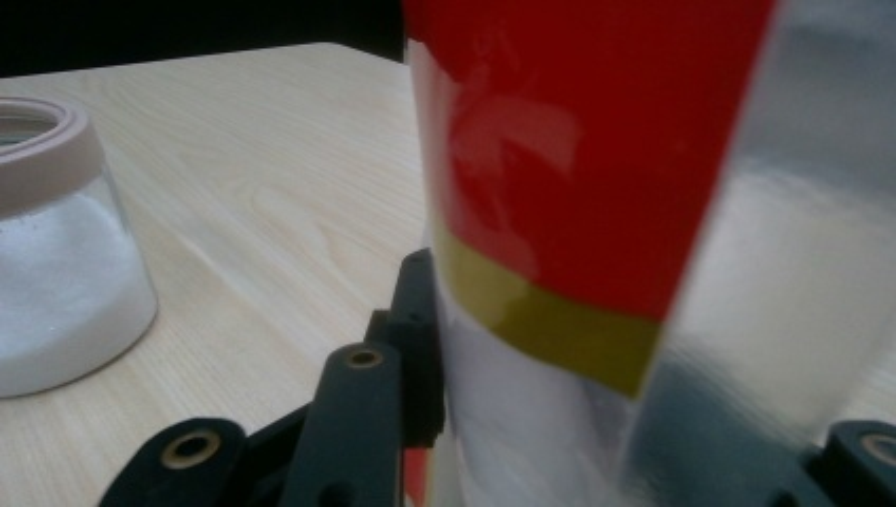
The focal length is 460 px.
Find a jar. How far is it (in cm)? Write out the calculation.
Pixel: (51, 286)
Edge pixels: (79, 110), (79, 377)
Size in pixels = 377 - 110 = 267 px
Actual size ≈ 10.3 cm
Distance = focal length * actual size / size in pixels = 460 * 10.3 / 267 = 17.7 cm
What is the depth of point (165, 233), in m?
0.272
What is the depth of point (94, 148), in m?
0.167
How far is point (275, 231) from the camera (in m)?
0.280
